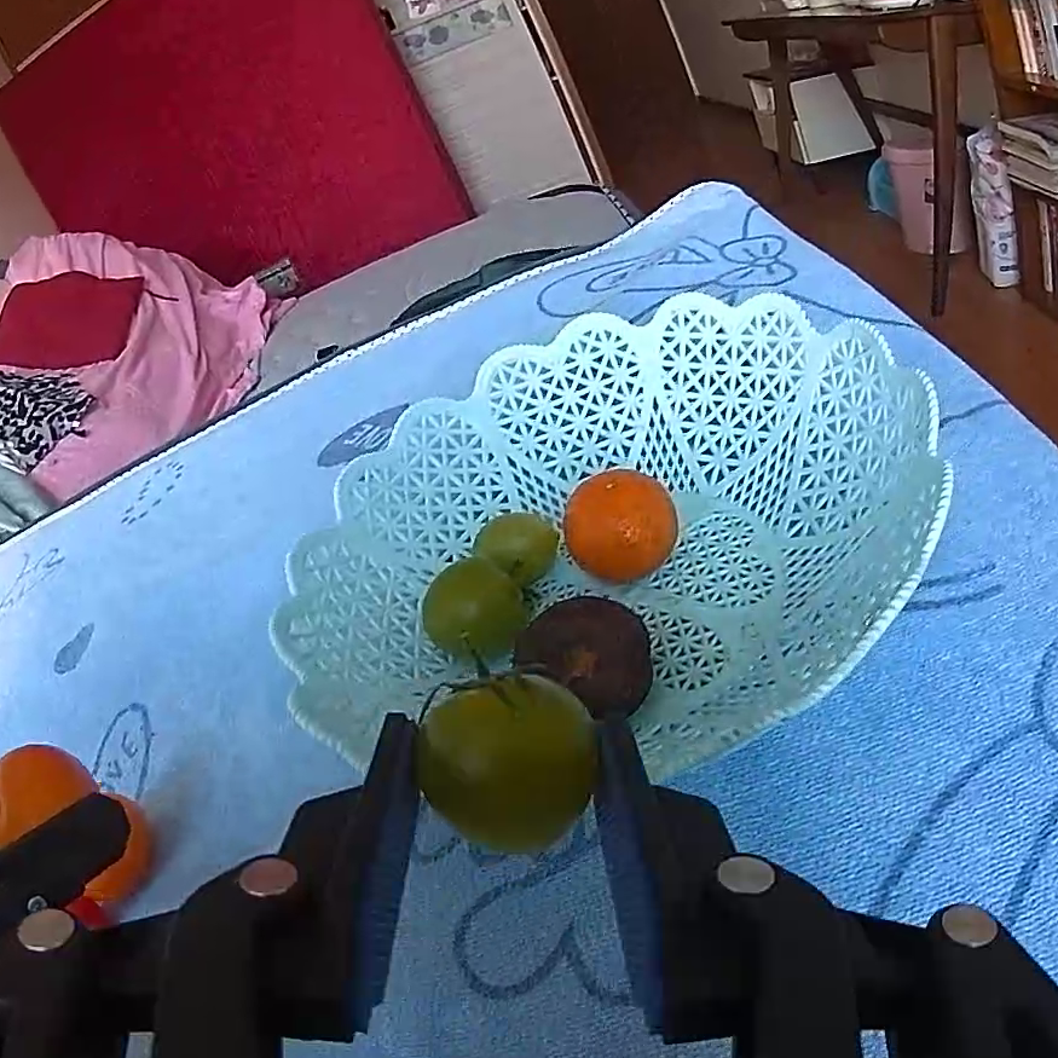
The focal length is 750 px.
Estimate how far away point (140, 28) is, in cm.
232.3
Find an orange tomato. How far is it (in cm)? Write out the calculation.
Pixel: (618, 526)
Opposite edges: (567, 545), (674, 505)
Size in the image = √((674 − 567)² + (545 − 505)²) = 114 px
Real size ≈ 3.8 cm
Distance from the camera = focal length × real size ÷ size in the image = 750 × 3.8 ÷ 114 = 25.0 cm
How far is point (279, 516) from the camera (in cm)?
40.5
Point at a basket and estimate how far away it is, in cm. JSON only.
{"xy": [793, 444], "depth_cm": 24.9}
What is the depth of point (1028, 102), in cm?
110.1
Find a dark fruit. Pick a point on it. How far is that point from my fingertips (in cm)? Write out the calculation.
Where the fingertips would meet: at (505, 758), depth ≈ 12.9 cm
Dark fruit: at (584, 640), depth ≈ 20.9 cm
Ahead = object depth − fingertip depth = 20.9 − 12.9 = 8.0 cm
Right of the fingertips ≈ 2.3 cm
Down from the fingertips ≈ -1.2 cm
Total distance = √(ahead² + right² + down²) = √(8.0² + 2.3² + (-1.2)²) = 8.4 cm
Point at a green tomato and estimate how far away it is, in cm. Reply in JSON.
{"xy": [504, 761], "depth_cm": 10.8}
